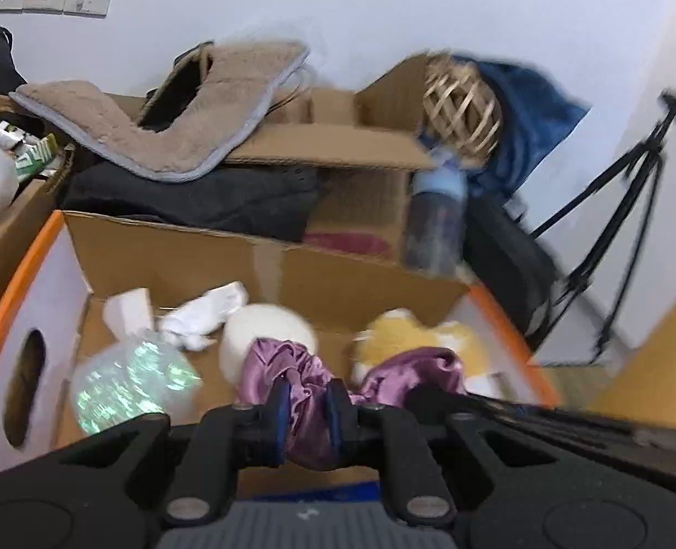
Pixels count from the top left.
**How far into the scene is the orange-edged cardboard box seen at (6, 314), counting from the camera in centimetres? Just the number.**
14

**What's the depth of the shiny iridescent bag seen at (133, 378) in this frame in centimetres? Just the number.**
16

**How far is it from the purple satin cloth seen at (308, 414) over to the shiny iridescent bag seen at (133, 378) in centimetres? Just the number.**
8

